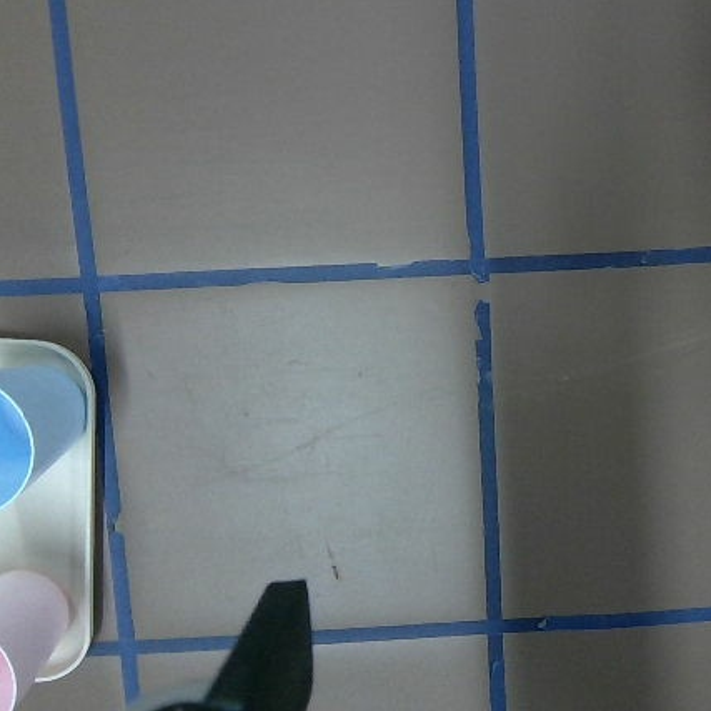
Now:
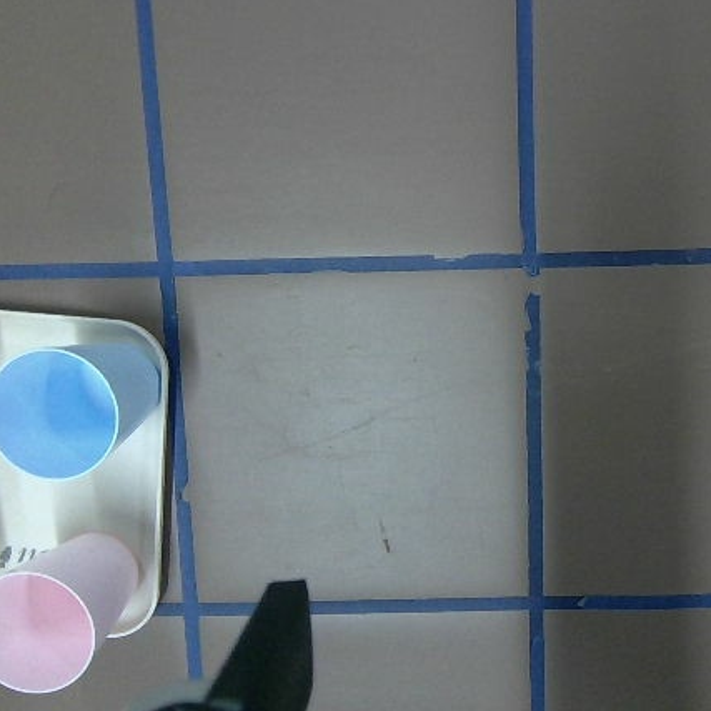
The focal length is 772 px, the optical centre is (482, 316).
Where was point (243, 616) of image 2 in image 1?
[184, 652]
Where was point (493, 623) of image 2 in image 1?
[450, 650]
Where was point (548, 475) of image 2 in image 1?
[504, 491]
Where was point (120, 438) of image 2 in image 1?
[39, 469]
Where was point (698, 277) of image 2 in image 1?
[653, 280]
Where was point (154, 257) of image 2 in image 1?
[76, 272]
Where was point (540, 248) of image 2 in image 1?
[488, 254]
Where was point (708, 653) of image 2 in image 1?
[676, 671]
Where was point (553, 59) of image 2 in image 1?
[496, 55]
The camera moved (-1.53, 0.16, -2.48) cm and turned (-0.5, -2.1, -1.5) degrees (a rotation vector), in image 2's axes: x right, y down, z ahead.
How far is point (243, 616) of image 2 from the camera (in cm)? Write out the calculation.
In image 1: (184, 652)
Lens distortion: small
Without the rotation = (184, 652) rotated by (0.5, 2.1, 1.5) degrees = (209, 632)
Disparity in x = 209 - 243 = -34 px
Pixels from centre = 209 - 482 = -273 px
Depth = (focal length × move right - pixels from centre × move ahead) / disparity = (772 × (-1.53) - (-273) × (-2.48)) / (-34) = (-1181.16 - 677.04) / (-34) = -1858.2 / (-34) = 54.7 cm
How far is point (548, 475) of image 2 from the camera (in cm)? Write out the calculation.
In image 1: (504, 491)
Lens distortion: small
Without the rotation = (504, 491) rotated by (0.5, 2.1, 1.5) degrees = (528, 485)
Disparity in x = 528 - 548 = -20 px
Pixels from centre = 528 - 482 = 46 px
Depth = (focal length × move right - pixels from centre × move ahead) / disparity = (772 × (-1.53) - 46 × (-2.48)) / (-20) = (-1181.16 - (-114.08)) / (-20) = -1067.08 / (-20) = 53.4 cm
